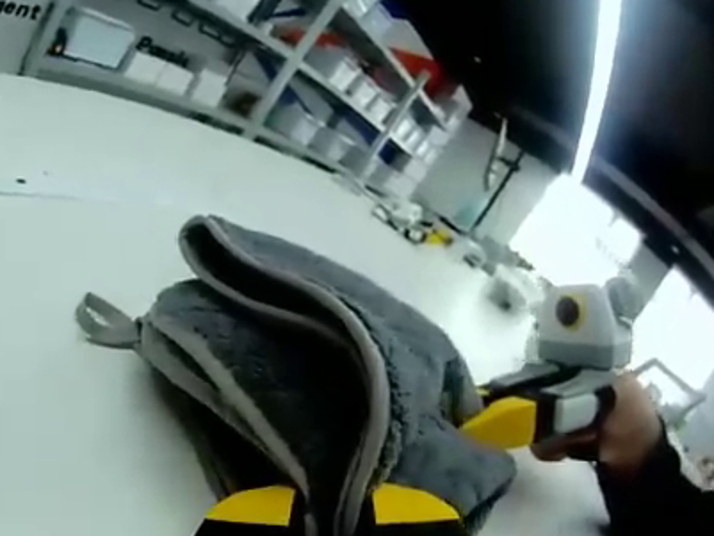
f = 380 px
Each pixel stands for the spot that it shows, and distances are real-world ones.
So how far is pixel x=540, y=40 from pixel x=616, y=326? The distance is about 3.70m.
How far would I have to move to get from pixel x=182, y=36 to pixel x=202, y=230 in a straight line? My estimate is 2.80m.
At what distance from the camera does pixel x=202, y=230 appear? Maybe 0.14m.
